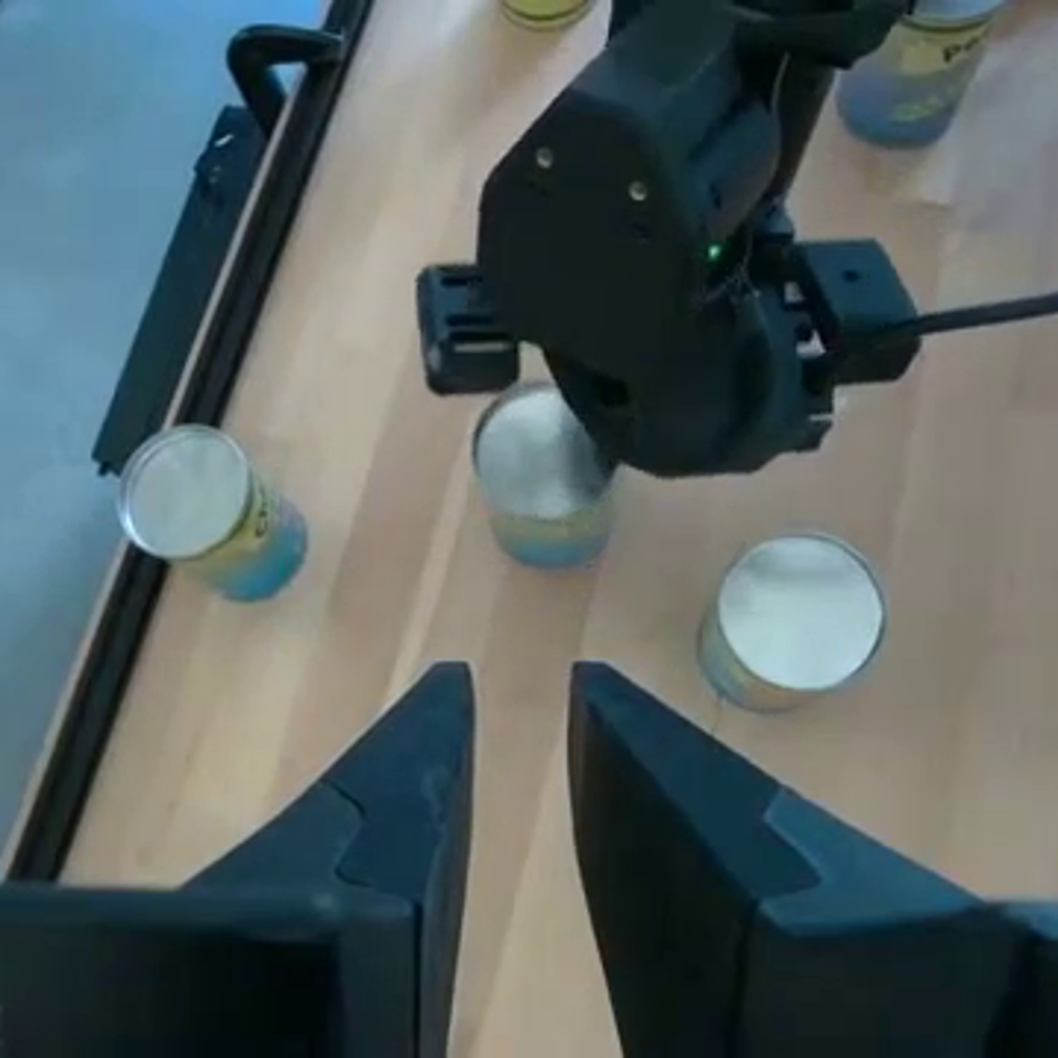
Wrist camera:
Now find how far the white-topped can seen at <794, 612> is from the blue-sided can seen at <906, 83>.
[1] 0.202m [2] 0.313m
[2]
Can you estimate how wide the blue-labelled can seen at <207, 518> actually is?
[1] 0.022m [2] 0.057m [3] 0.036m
[2]
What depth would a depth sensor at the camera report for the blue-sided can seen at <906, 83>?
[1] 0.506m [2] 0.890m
[1]
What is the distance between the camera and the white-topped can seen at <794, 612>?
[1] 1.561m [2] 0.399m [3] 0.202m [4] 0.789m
[2]
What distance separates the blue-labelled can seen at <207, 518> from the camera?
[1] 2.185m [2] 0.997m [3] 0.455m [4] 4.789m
[3]
